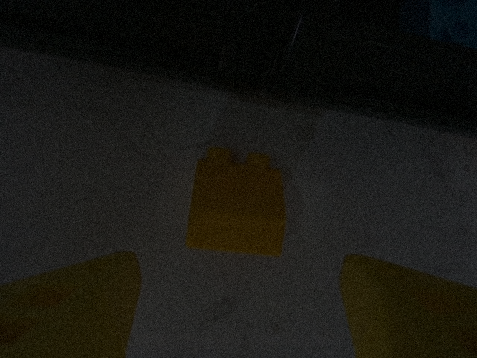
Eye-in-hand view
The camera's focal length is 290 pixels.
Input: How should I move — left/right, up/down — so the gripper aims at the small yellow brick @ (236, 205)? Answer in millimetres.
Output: Move the gripper 1mm to the left and 18mm up.
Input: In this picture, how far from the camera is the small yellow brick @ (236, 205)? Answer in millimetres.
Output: Close to 95mm.
